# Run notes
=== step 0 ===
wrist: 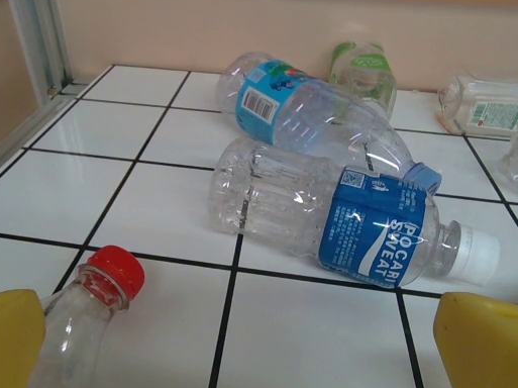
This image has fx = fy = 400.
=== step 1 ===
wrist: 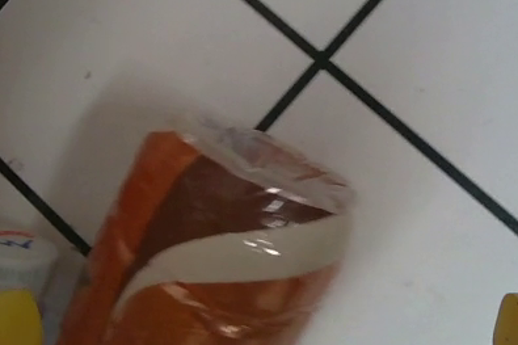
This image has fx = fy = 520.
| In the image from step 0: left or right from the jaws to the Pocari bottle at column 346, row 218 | right |
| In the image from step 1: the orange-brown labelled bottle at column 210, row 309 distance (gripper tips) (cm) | 2 |
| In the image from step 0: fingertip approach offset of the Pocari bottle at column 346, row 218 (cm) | 11 |
